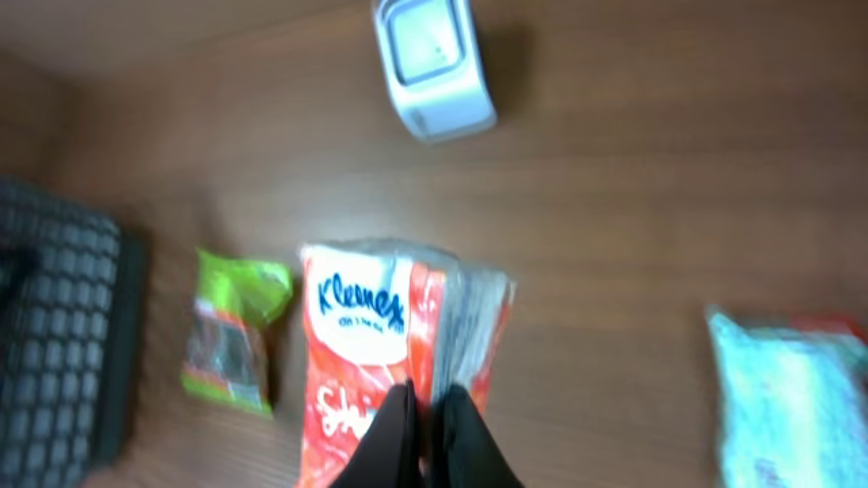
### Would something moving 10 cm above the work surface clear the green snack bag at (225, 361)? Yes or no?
yes

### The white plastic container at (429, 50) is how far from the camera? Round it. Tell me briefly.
I'd estimate 41 cm.

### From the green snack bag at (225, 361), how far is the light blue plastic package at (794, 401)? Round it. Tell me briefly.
approx 50 cm

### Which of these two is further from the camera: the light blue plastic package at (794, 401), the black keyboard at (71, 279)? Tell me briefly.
Probably the black keyboard.

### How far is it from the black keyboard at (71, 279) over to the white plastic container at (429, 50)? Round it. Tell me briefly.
It comes to 50 cm.

